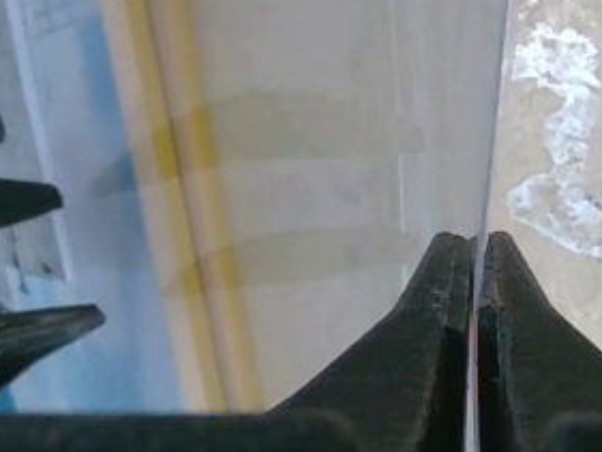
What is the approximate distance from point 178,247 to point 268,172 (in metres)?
0.046

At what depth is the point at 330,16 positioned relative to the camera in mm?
270

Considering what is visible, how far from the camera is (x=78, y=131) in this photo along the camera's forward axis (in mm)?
382

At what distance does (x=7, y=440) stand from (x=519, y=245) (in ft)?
0.723

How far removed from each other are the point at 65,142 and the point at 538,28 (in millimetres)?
227

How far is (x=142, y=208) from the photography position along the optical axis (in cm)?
36.7

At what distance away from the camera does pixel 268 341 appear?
1.126ft

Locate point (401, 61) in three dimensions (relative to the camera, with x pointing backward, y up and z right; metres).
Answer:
(-0.256, 0.046, 0.028)

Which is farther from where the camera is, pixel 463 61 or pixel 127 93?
pixel 127 93

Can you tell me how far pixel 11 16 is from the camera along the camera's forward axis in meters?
0.391

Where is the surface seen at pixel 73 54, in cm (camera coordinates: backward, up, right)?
(-36.7, 6.5, -8.3)

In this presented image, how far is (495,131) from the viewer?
0.240 m

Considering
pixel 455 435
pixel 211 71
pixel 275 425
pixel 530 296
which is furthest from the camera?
pixel 211 71

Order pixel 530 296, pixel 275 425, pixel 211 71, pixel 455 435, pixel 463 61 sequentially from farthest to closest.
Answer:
pixel 211 71 → pixel 463 61 → pixel 530 296 → pixel 455 435 → pixel 275 425

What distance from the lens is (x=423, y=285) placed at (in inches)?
4.55

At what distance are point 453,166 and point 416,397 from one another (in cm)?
17.8

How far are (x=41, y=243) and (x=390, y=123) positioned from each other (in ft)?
0.717

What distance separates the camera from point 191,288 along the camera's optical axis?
0.341 meters

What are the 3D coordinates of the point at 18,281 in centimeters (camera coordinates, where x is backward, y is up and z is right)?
(-46.2, -2.4, -12.6)

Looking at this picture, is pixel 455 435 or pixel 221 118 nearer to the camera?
pixel 455 435

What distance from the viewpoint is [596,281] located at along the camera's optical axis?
0.232 meters

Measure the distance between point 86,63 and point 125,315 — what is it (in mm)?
104
